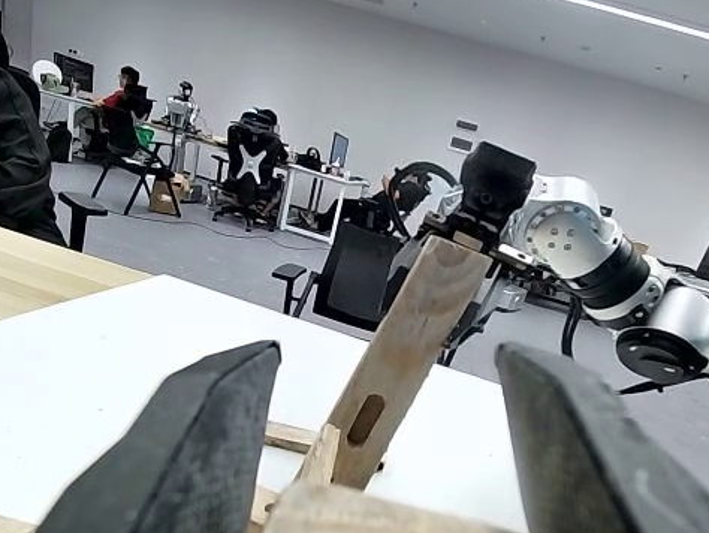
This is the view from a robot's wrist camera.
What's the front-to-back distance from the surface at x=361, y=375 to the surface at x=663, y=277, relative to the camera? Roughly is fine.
107 millimeters
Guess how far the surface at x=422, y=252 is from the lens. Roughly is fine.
232 millimeters
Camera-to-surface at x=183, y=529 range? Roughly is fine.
58 millimeters
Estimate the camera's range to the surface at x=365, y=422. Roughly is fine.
258 millimeters
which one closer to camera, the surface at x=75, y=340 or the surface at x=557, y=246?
the surface at x=557, y=246
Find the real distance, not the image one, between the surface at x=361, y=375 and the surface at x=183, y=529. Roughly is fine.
200 millimeters
